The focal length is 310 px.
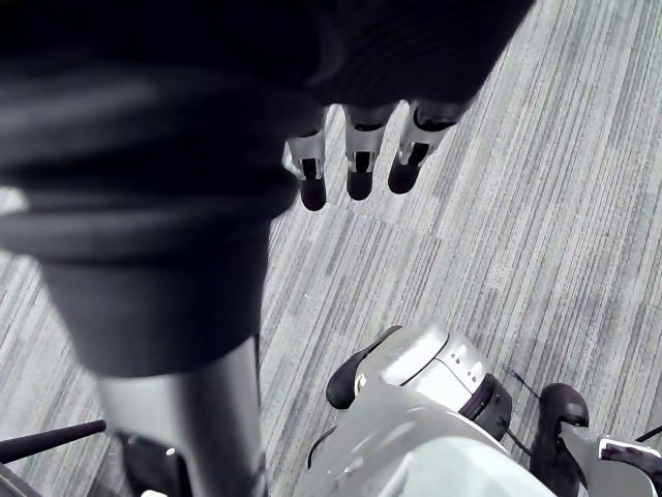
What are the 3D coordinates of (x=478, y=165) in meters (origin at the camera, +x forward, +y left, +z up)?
(0.634, -0.314, 0.197)

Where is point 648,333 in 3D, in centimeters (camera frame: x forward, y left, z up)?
(51.9, -55.0, -12.2)

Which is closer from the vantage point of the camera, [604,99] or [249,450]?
[249,450]

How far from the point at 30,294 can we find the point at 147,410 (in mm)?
1052

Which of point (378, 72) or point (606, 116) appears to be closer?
point (378, 72)

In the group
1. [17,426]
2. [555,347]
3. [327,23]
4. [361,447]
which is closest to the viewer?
[327,23]

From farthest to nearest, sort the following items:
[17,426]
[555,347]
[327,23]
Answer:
[17,426] > [555,347] > [327,23]

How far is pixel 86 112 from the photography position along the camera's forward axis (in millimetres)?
40

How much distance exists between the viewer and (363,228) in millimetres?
655

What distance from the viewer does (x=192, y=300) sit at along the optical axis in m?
0.051

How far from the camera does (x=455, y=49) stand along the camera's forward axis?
0.066 meters

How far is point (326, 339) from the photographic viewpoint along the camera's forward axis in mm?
615

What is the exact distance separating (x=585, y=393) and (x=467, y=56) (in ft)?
2.201

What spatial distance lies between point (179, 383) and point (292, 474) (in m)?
0.644

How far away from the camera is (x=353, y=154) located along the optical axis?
15.8cm

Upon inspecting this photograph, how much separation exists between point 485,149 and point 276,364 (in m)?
0.608

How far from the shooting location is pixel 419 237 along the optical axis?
2.077 feet

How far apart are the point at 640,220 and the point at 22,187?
804 mm

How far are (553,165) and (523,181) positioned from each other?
6.1 centimetres

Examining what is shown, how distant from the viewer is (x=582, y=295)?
56.0 centimetres

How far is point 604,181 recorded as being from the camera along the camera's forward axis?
1.885 ft

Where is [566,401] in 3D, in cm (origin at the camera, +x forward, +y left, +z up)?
(51.4, -40.2, -23.1)
